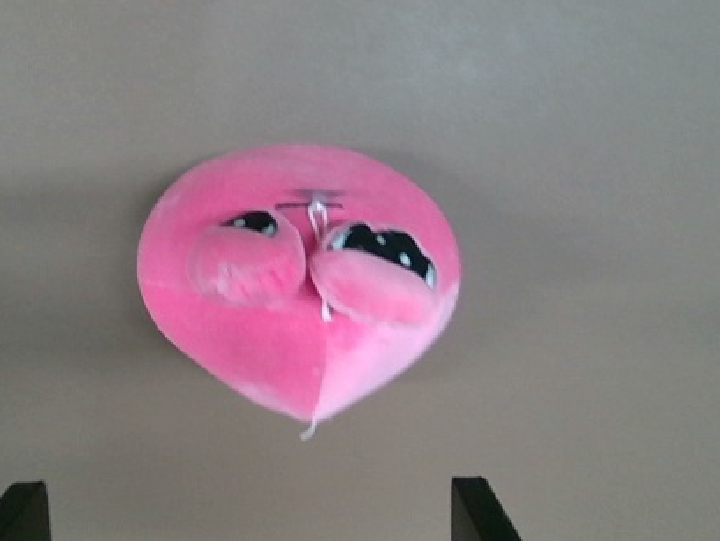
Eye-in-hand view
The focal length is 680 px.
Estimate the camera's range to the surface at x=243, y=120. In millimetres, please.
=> 440 mm
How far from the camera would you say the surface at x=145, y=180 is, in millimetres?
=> 445 mm
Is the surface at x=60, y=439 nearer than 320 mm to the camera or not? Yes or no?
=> No
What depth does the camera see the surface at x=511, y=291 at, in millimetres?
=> 482 mm
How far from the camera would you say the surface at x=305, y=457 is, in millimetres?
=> 501 mm
